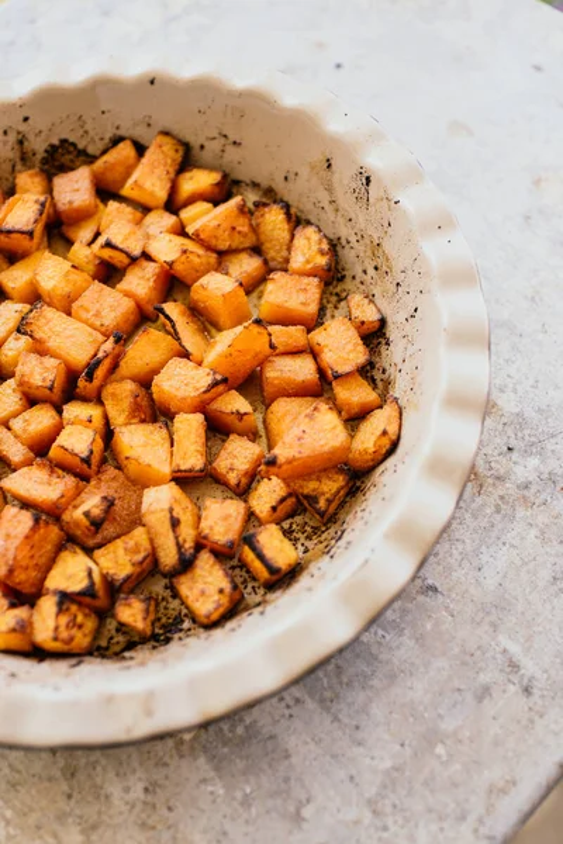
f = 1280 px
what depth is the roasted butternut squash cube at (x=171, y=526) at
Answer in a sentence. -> The photo places the roasted butternut squash cube at (x=171, y=526) at a depth of 45.5 cm.
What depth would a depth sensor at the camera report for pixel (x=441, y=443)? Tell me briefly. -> Pixel (x=441, y=443) has a depth from the camera of 42.7 cm.
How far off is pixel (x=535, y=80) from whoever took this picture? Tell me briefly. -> The depth of pixel (x=535, y=80) is 59.9 cm.
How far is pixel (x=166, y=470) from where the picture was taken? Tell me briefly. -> The scene depth at pixel (x=166, y=470) is 47.4 cm.
